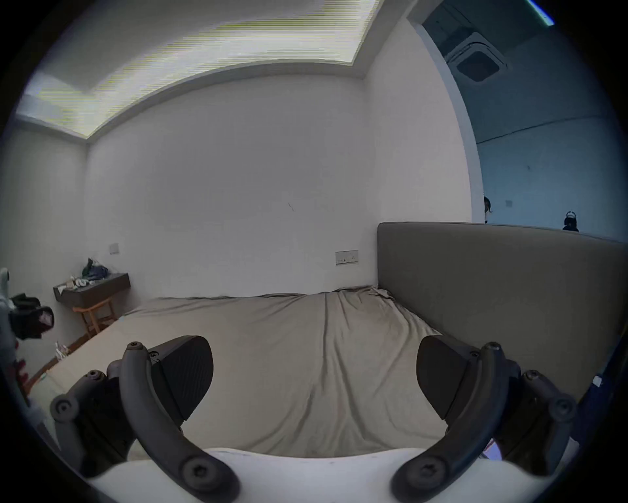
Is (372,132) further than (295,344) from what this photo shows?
Yes

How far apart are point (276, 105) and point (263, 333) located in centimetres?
158.4

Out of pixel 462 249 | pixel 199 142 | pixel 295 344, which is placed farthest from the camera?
pixel 199 142

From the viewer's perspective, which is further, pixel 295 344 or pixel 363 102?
pixel 363 102

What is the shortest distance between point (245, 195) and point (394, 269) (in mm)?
1140

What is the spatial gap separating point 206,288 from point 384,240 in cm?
139.7

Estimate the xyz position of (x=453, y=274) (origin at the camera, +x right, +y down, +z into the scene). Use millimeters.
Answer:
(572, 95, 623)

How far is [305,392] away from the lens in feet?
1.598

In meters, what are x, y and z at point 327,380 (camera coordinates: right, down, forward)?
(0.047, 0.440, 0.540)

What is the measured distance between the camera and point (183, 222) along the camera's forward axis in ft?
3.954

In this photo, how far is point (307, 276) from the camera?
1377 mm

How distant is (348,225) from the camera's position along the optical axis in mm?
1353

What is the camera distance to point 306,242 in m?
1.337

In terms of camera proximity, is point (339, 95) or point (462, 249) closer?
point (462, 249)

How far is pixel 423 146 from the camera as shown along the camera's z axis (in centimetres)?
79.1

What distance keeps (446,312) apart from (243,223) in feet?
4.365

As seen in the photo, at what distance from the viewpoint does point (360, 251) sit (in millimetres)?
1394

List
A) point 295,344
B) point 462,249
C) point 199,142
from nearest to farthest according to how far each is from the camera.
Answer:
1. point 462,249
2. point 295,344
3. point 199,142

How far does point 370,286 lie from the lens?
4.738ft

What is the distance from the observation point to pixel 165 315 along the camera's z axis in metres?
0.966

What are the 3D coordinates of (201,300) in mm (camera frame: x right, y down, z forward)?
(-875, 377, 1254)

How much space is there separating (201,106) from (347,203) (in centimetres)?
150.7

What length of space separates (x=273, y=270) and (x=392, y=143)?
4.068 feet
